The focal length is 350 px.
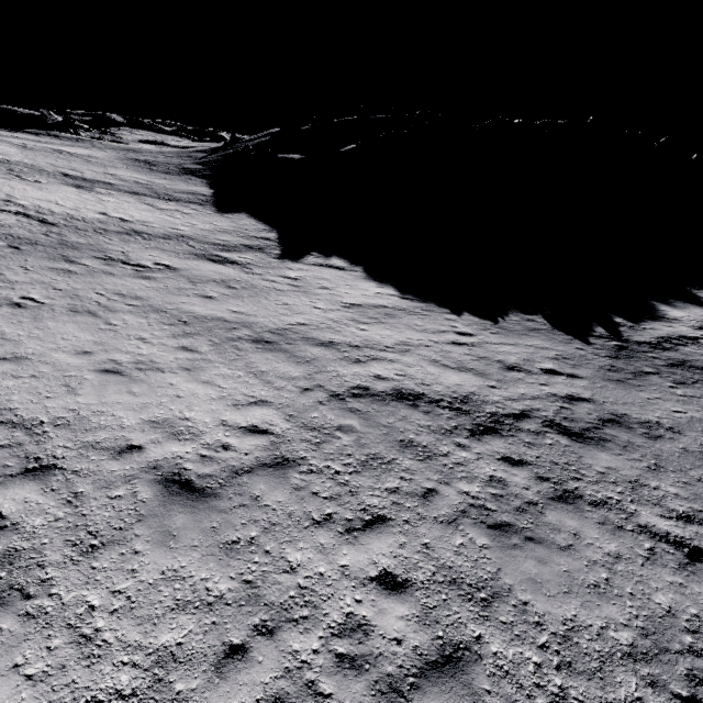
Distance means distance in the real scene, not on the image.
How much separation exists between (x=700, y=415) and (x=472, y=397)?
21.8 feet

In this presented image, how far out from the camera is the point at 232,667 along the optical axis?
4.18m

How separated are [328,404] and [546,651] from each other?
6.00 meters

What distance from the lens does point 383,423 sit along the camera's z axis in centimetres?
866

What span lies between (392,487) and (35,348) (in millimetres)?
9482

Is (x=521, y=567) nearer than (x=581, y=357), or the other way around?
(x=521, y=567)

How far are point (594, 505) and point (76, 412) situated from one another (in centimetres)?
1078

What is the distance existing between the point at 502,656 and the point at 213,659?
3.74m

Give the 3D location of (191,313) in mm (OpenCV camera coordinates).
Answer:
(-5666, -1343, 12461)

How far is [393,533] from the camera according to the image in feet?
20.1

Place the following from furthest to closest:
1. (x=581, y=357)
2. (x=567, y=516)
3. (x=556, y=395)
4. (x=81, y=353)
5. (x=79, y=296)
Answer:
(x=581, y=357) → (x=79, y=296) → (x=556, y=395) → (x=81, y=353) → (x=567, y=516)

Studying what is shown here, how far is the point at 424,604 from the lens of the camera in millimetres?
5156

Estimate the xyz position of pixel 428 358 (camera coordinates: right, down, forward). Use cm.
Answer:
(262, 24, 1191)

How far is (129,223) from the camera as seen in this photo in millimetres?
21766

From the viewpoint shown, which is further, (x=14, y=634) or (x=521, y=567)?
(x=521, y=567)

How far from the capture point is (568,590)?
18.3 ft

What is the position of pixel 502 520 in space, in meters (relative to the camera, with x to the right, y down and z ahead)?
(2.83, 3.16, 6.58)

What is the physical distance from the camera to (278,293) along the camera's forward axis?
15594 mm

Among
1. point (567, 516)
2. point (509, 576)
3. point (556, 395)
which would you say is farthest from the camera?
point (556, 395)

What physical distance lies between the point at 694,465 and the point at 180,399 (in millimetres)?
12360

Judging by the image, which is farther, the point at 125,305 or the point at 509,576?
the point at 125,305

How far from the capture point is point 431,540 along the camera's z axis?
20.0ft

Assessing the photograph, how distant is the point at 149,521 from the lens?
558 cm
